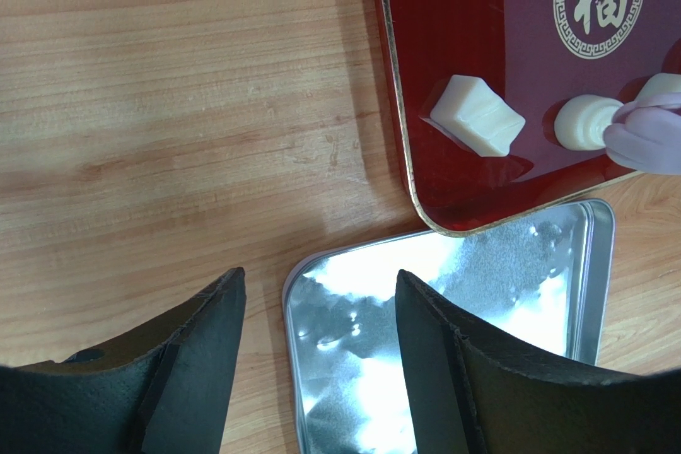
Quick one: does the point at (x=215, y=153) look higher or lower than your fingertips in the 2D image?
higher
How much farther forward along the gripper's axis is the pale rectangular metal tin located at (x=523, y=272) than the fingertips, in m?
0.044
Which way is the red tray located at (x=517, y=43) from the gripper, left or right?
right
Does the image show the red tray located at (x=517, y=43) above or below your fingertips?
above
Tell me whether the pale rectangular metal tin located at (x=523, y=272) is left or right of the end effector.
right
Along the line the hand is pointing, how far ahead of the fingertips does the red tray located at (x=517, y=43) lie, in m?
0.099
